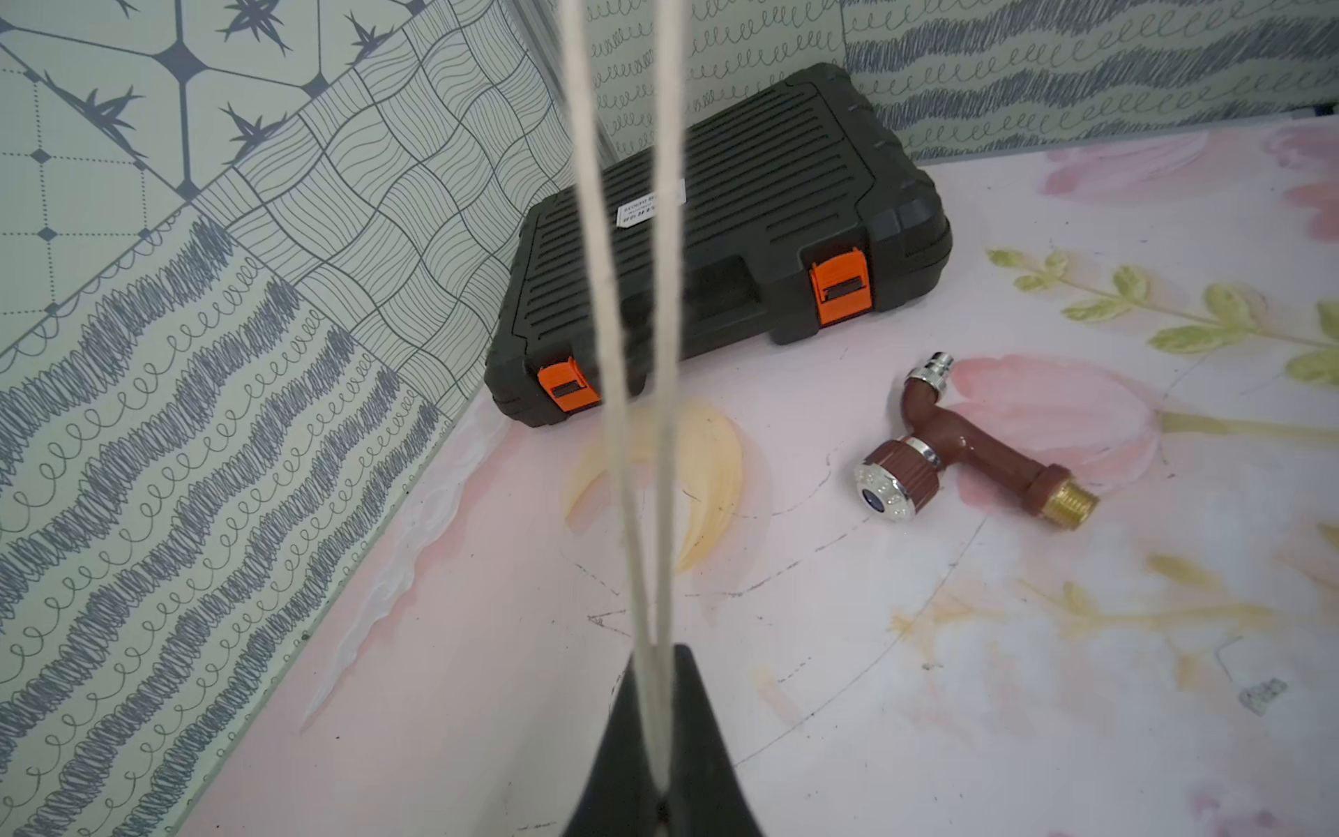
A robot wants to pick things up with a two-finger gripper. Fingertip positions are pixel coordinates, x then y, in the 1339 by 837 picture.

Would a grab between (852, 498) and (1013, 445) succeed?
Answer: Yes

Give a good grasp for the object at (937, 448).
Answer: [[848, 502], [997, 432]]

